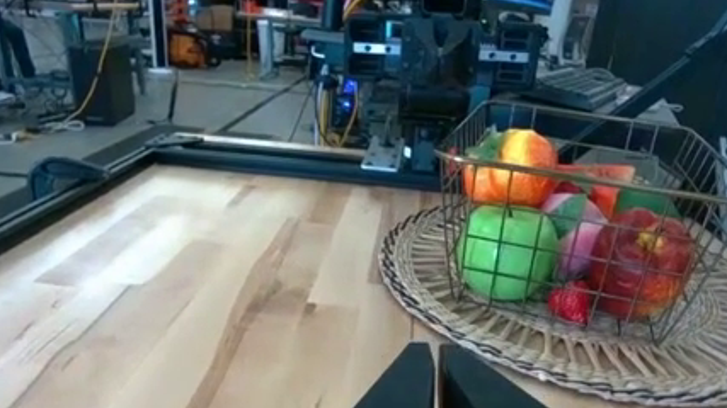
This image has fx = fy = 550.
Q1. If the produce seen at (644, 249) were slid straight toward the green apple seen at (508, 245), would it move left or right across the image?
A1. left

Q2. Would pushing the green apple seen at (508, 245) to the right, as seen from the camera, move it toward the produce seen at (644, 249)?
A2. yes

